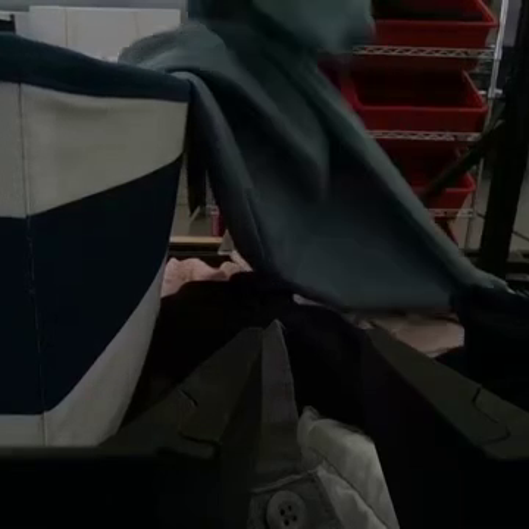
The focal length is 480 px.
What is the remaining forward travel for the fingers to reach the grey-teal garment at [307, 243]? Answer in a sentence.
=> The forward offset of the grey-teal garment at [307, 243] from the gripper's fingertips along the approach axis is 182mm.
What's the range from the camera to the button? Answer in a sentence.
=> The z-distance from the camera to the button is 182mm.
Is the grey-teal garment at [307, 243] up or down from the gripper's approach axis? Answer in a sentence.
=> To aim directly at the grey-teal garment at [307, 243], the end effector must shift, in its own frame, down.
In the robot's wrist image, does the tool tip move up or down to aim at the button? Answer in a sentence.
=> From the wrist cam's viewpoint, getting the tool on the button means going down.
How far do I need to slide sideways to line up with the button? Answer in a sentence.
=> To be in line with the button, the fingertips should slide 6mm to the left.
